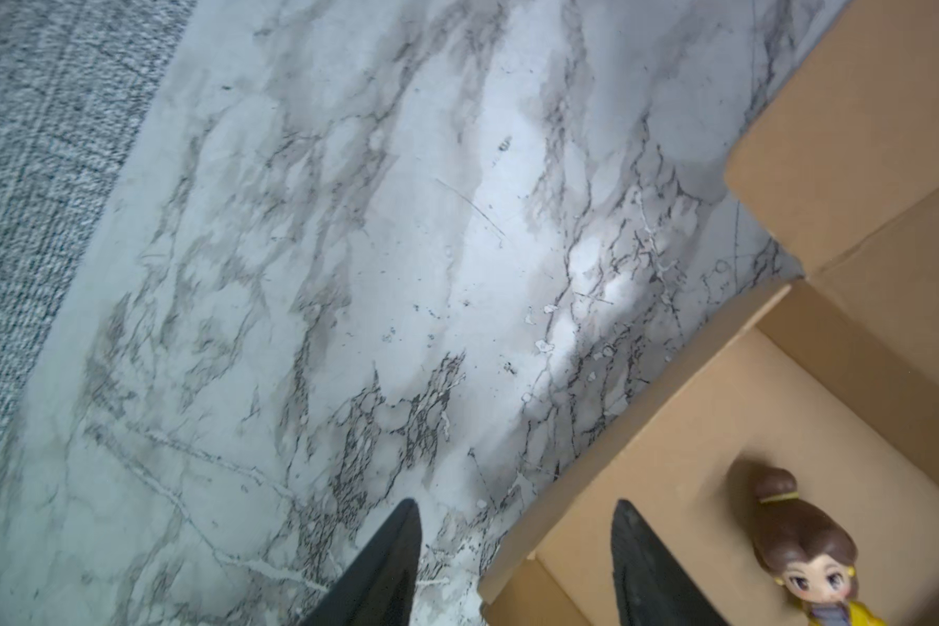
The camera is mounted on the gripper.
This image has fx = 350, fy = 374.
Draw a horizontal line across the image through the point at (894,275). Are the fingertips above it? No.
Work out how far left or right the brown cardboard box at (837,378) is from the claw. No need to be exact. 13 cm to the right.
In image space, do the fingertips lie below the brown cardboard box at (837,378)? Yes.
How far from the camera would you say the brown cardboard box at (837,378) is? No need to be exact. Approx. 14 cm.
